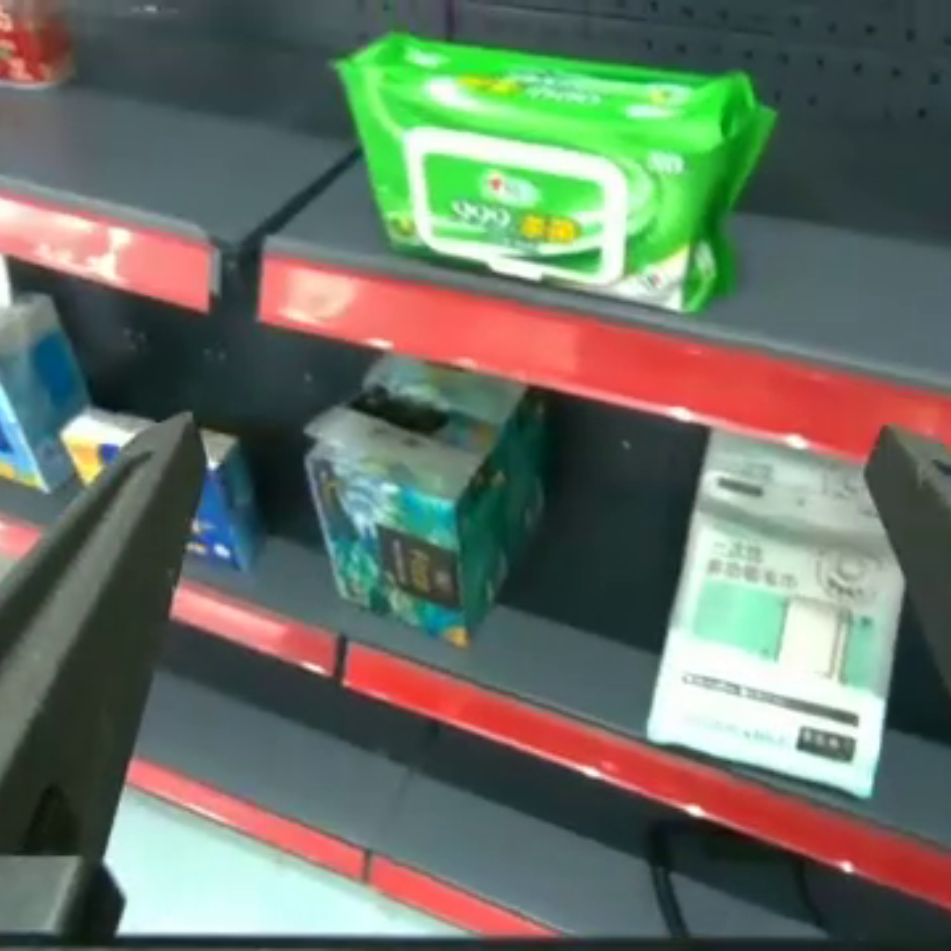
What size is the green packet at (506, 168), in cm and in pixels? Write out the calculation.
Physical size ≈ 17.7 cm
Edge pixels: (366, 153), (736, 195)
Size in pixels = sqrt((736 - 366)^2 + (195 - 153)^2) = 372 px
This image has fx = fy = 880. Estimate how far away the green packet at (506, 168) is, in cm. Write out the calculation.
Depth = focal length * physical size / size in pixels = 880 * 17.7 / 372 = 41.9 cm
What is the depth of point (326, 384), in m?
0.859
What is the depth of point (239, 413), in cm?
92.1
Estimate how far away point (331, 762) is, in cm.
98.9
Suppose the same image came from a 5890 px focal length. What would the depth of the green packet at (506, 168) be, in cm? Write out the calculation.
Depth = focal length * physical size / size in pixels = 5890 * 17.7 / 372 = 280.2 cm
